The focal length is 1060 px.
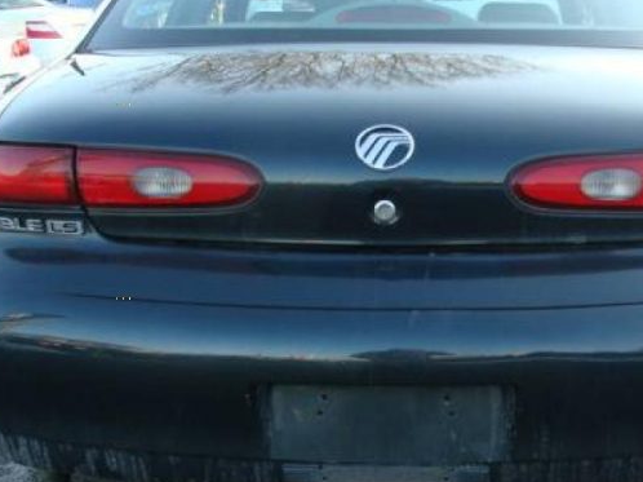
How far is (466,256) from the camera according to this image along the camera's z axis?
6.25ft

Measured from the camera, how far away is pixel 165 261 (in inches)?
77.0

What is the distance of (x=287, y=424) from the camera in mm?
1913

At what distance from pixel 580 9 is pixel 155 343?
143cm

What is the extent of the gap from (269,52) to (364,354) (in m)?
0.80

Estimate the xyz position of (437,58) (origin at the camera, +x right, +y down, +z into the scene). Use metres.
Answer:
(0.24, -0.38, 2.21)

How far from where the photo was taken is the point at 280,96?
6.64 feet

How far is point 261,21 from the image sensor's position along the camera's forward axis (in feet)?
8.58

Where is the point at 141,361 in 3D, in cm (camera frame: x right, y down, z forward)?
(-32, 21, 191)

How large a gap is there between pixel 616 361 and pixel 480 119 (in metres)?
0.50

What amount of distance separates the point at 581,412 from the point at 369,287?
44 cm

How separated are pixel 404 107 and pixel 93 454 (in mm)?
874

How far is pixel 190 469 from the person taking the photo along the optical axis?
1982 millimetres

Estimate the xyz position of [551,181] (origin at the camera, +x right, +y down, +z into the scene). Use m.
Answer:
(0.42, -0.11, 1.89)

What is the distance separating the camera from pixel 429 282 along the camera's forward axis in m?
1.87

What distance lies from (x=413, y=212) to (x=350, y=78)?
340mm

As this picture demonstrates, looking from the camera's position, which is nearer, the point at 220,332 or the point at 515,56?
the point at 220,332

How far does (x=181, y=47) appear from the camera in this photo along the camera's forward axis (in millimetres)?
2416

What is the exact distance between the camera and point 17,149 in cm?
206

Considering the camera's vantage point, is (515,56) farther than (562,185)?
Yes
